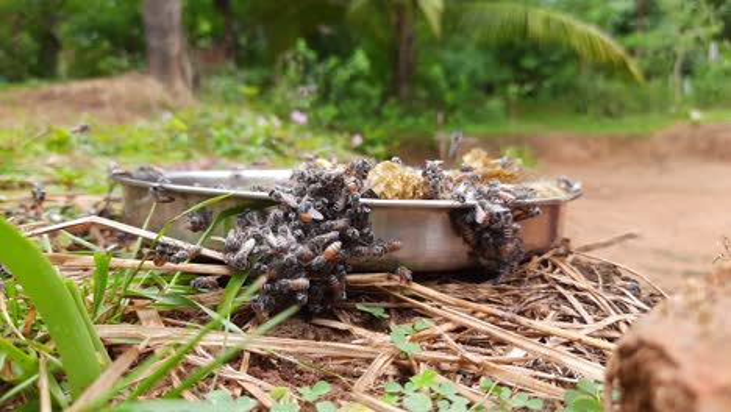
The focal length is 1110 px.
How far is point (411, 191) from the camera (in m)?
0.493
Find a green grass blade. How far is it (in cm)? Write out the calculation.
Position in the image: (228, 353)
Opposite edges: (164, 397), (295, 306)
Span in pixels = sqrt((295 - 164)^2 + (397 - 306)^2) = 160 px
Physical span: about 5.1 cm
Distance = focal length * physical span / span in pixels = 1110 * 5.1 / 160 = 35.4 cm
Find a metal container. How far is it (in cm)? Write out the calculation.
Position in the image: (385, 217)
Opposite edges: (127, 194), (558, 241)
Span in pixels = sqrt((558 - 127)^2 + (241 - 194)^2) = 434 px
Physical span: about 19.0 cm
Distance = focal length * physical span / span in pixels = 1110 * 19.0 / 434 = 48.6 cm
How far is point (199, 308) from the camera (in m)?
0.446
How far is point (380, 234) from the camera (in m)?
0.469
